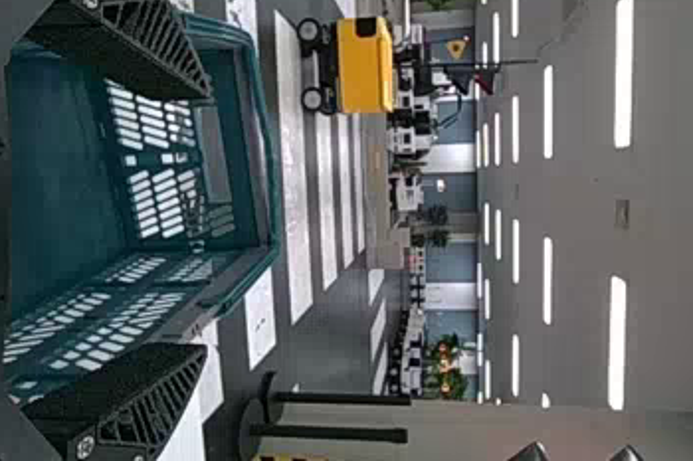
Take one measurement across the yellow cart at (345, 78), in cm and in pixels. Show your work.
Actual size ~ 69.1 cm
Opposite edges: (345, 20), (345, 111)
Size in the image = 111 - 20 = 91 px
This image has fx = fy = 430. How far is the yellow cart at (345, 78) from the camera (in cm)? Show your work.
Distance from the camera = focal length * actual size / size in the image = 430 * 69.1 / 91 = 326.5 cm
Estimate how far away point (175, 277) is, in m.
0.356
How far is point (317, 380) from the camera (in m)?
3.820
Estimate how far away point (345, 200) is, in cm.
505.9
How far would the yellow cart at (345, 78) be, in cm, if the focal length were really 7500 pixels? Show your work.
Distance from the camera = focal length * actual size / size in the image = 7500 * 69.1 / 91 = 5695.1 cm
